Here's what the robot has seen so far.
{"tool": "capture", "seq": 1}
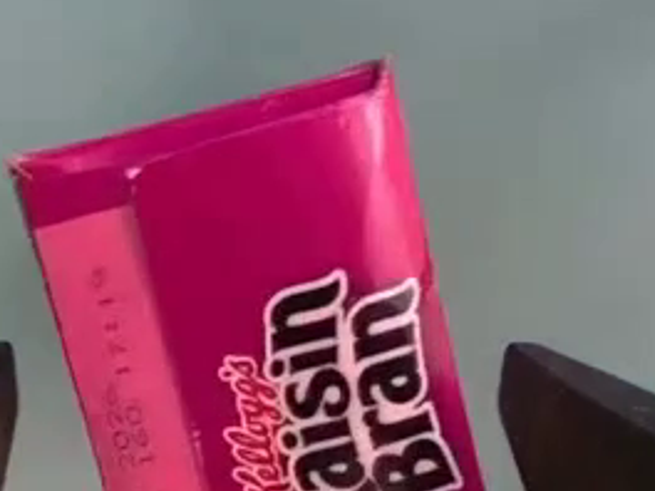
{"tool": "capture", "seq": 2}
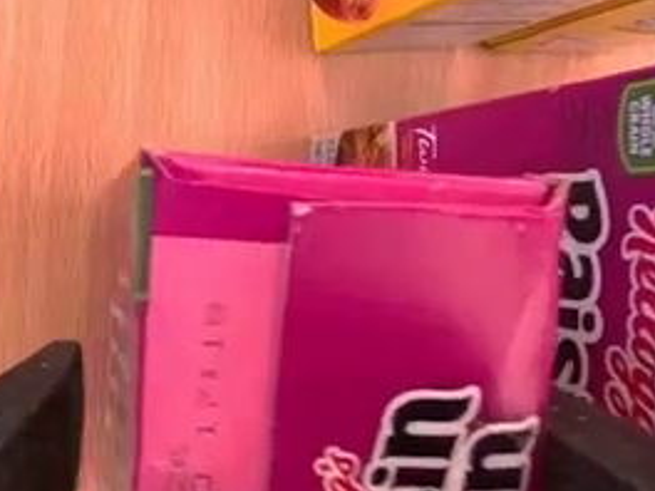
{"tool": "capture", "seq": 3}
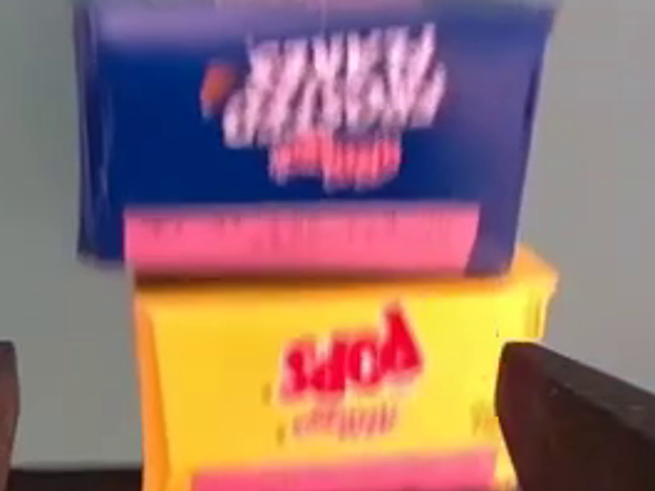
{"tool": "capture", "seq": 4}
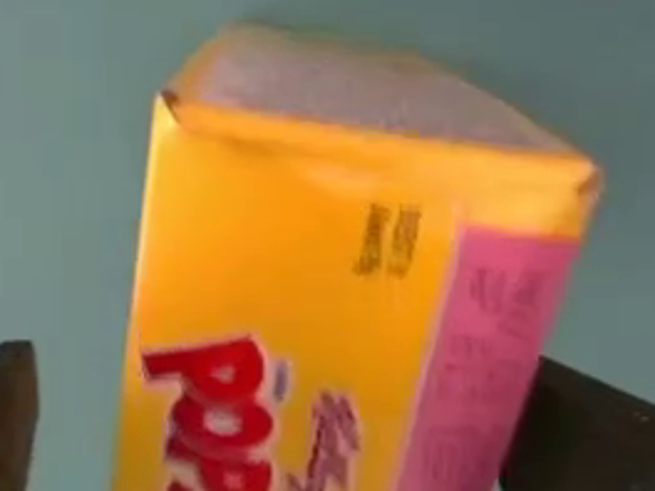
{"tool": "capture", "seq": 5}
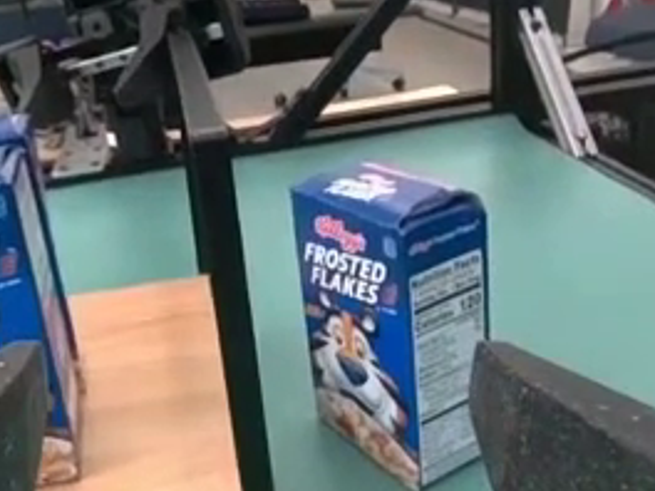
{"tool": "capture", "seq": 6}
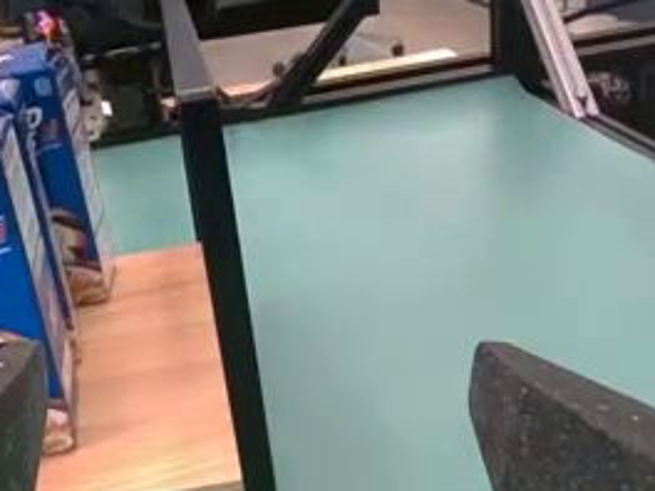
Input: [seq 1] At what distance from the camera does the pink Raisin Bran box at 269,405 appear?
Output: 86 millimetres
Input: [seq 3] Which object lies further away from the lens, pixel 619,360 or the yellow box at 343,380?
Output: Pixel 619,360
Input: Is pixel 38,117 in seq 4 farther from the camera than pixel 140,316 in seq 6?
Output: No
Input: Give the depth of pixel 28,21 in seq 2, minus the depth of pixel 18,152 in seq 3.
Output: -70 millimetres
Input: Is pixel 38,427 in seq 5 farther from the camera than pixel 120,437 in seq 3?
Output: No
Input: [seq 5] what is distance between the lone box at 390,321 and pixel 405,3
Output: 518 millimetres
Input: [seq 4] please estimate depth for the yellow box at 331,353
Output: 82 millimetres
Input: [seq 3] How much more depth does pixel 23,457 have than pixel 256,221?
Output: 159 millimetres
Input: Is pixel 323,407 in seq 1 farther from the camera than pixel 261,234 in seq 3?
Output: No
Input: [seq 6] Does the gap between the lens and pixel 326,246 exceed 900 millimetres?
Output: No
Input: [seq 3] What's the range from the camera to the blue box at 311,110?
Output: 133 millimetres
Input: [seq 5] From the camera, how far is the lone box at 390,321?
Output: 329 millimetres
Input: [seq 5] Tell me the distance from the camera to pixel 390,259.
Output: 316 millimetres
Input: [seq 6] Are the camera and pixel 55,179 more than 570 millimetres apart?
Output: No
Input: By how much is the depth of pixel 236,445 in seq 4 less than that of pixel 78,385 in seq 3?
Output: 203 millimetres
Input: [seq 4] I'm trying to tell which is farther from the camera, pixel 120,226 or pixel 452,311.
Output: Pixel 120,226
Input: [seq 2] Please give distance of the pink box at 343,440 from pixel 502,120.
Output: 79 millimetres
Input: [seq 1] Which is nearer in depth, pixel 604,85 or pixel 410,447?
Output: Pixel 410,447
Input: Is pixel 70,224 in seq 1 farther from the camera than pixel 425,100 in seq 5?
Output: No
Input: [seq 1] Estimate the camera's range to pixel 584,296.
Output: 225 millimetres
